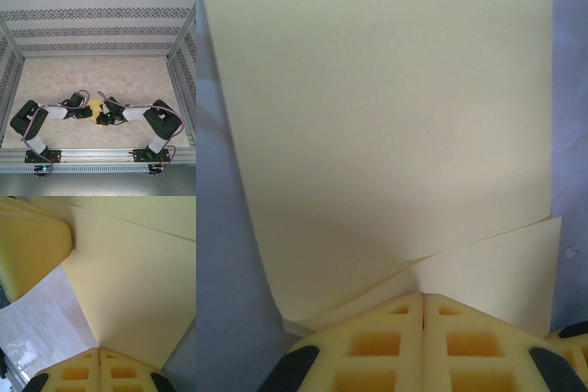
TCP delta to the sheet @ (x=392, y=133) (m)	left 0.008; up 0.047; forward 0.011
